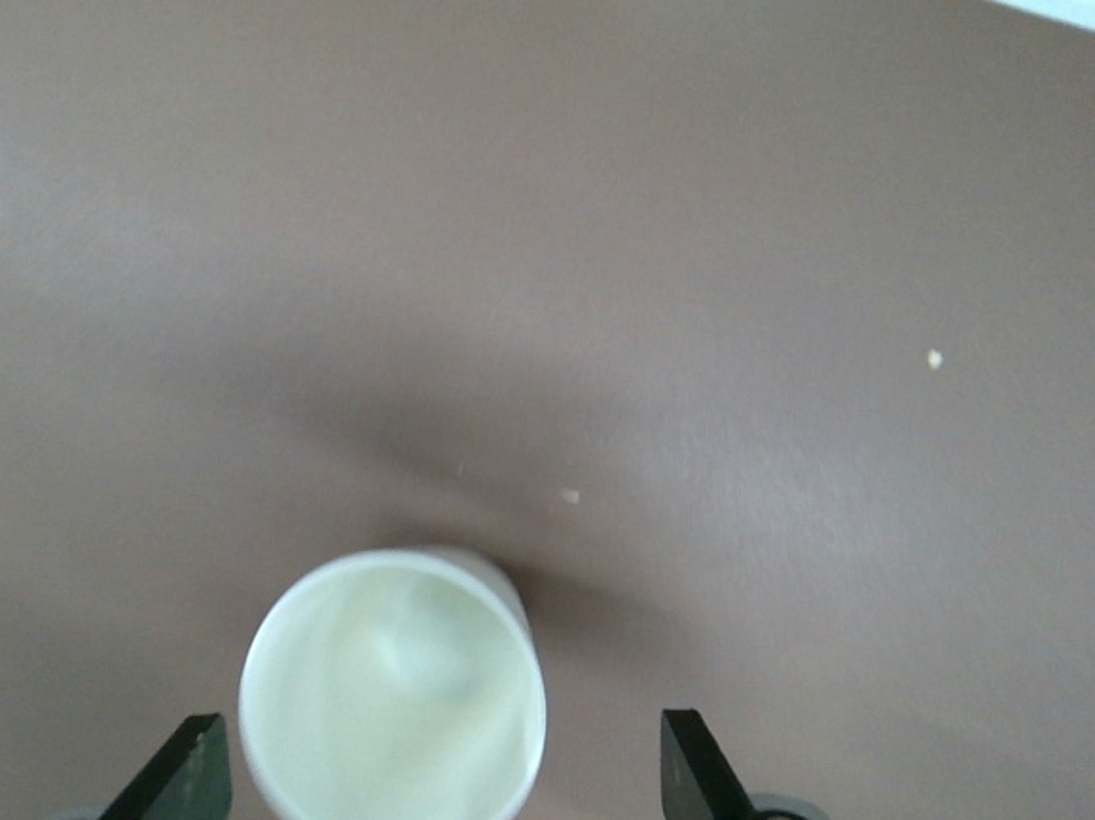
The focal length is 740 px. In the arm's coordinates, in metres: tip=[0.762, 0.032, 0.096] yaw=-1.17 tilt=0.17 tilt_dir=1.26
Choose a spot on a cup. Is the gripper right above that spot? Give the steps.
Cup: pixel (419, 697)
Where the gripper would land: (493, 628)
Gap right in the image ≈ -0.025 m
Gap up in the image ≈ -0.023 m
Image right, in the arm's axes = (cos(yaw), sin(yaw)) = (cos(-1.17), sin(-1.17)) = (0.390, -0.921)
Image up, in the arm's axes = (-sin(yaw), cos(yaw)) = (0.921, 0.390)
Move = gap right * image right + gap up * image up = -0.025 * (0.390, -0.921) + (-0.023) * (0.921, 0.390) = (-0.031, 0.014) m
New position = tip + move = (0.762, 0.032) + (-0.031, 0.014) = (0.731, 0.046) m
Distance to move = sqrt((-0.031)^2 + 0.014^2) = 0.034 m
Lined up (within 0.02 m)? 0.034 >= 0.02, so no
